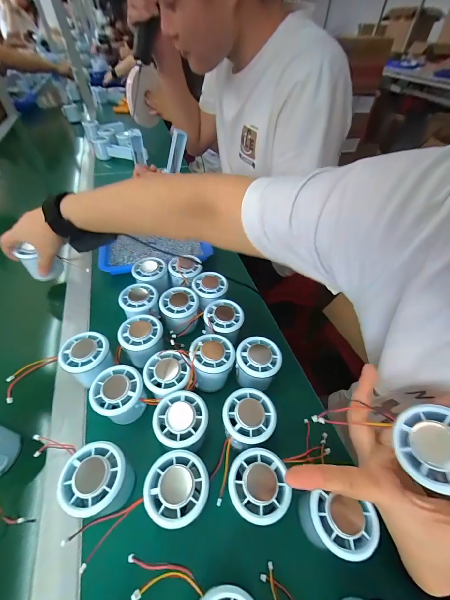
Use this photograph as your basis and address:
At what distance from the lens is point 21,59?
1489mm

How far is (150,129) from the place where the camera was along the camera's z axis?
0.973 meters

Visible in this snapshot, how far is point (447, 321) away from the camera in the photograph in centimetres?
18.2

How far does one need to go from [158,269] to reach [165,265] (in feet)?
0.046

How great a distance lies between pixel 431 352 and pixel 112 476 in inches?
11.66

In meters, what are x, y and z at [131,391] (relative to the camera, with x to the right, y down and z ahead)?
(-0.107, 0.105, 0.291)

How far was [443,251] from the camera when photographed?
161 millimetres

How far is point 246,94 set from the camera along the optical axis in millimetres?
467

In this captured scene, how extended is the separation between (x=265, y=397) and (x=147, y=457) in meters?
0.156

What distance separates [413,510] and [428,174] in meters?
0.233

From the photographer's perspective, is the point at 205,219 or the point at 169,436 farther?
the point at 205,219

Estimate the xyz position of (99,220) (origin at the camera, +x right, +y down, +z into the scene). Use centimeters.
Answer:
(-16.6, -10.6, 33.9)

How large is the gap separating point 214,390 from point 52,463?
196 mm

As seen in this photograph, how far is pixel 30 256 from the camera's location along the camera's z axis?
16.66 inches

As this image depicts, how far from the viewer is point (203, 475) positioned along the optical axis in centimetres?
24.0

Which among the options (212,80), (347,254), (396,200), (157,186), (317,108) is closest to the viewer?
(396,200)

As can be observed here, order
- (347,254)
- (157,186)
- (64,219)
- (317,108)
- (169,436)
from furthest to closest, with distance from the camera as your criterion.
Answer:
(317,108) → (64,219) → (157,186) → (169,436) → (347,254)

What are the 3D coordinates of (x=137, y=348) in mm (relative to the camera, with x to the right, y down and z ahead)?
(-112, 63, 329)

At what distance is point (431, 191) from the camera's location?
160 millimetres

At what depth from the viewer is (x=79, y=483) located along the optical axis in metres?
0.229

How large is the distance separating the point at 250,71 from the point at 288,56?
6.4cm

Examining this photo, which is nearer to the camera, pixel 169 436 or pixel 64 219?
pixel 169 436
